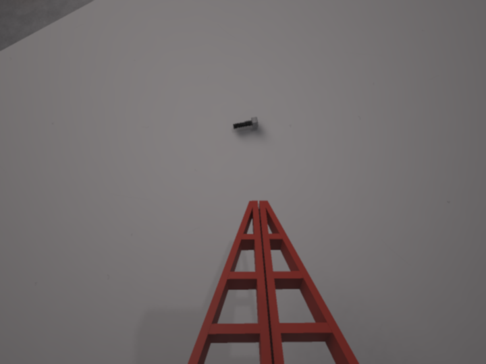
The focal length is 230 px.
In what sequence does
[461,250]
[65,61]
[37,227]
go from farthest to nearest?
1. [65,61]
2. [37,227]
3. [461,250]

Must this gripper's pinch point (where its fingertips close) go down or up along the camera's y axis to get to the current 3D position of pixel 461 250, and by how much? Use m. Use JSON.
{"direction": "down", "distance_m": 0.042}

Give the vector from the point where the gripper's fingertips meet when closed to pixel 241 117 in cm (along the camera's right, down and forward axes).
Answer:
(-1.1, -7.7, 8.9)

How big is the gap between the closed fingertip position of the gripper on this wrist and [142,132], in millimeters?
155

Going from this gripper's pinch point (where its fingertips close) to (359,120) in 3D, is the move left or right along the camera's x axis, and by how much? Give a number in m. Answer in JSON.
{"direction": "right", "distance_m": 0.101}

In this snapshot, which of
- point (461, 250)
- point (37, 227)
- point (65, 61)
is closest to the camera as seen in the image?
point (461, 250)

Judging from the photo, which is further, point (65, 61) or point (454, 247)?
point (65, 61)

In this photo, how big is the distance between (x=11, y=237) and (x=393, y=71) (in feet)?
1.297

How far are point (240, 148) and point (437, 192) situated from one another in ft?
0.580

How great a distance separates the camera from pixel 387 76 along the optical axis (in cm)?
22.2

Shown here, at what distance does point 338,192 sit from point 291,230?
53 mm

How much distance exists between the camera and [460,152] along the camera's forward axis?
7.95 inches

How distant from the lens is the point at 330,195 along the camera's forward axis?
20.1cm

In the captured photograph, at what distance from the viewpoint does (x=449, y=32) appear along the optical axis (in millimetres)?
229

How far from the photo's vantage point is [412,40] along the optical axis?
229mm

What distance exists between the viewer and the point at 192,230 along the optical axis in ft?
0.661

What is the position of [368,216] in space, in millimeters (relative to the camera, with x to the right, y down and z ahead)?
(108, 29, 195)

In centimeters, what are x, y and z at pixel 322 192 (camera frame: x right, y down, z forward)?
(7.1, 0.9, 20.2)

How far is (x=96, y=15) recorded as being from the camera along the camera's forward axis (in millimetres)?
261

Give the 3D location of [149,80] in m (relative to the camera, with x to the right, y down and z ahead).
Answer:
(-0.097, -0.106, 0.238)

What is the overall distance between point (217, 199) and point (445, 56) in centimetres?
26.2

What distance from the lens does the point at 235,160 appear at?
0.699 ft

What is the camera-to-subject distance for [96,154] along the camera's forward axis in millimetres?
223

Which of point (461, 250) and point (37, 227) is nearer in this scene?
point (461, 250)

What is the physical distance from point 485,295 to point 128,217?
0.301m

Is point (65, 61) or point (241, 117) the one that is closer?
point (241, 117)

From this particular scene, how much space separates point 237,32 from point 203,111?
0.099 meters
